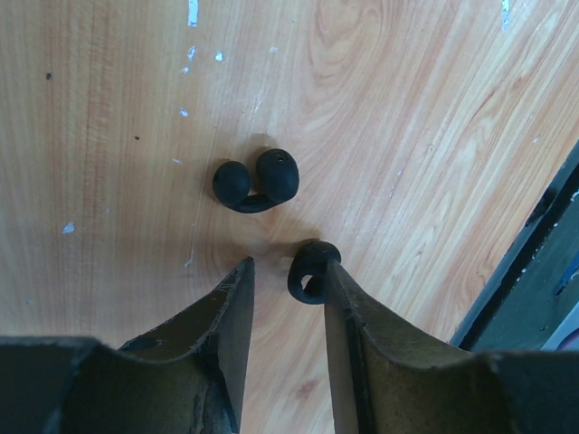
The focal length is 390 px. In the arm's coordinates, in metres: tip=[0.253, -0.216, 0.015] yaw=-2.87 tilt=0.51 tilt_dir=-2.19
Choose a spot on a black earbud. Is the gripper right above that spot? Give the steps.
Black earbud: at (255, 181)
Spot straight below the gripper: (279, 254)
Error right in the image ≈ -0.010 m
Error up in the image ≈ 0.035 m
Image right, in the arm's axes = (cos(yaw), sin(yaw)) = (cos(-2.87), sin(-2.87)) = (-0.963, -0.268)
Image up, in the arm's axes = (-sin(yaw), cos(yaw)) = (0.268, -0.963)
Move = error right * image right + error up * image up = -0.010 * (-0.963, -0.268) + 0.035 * (0.268, -0.963) = (0.019, -0.031) m
Goal = tip + move = (0.253, -0.216) + (0.019, -0.031) = (0.272, -0.247) m
Length of the move = sqrt(0.019^2 + (-0.031)^2) = 0.036 m
Lined up (within 0.02 m)? 0.036 >= 0.02, so no
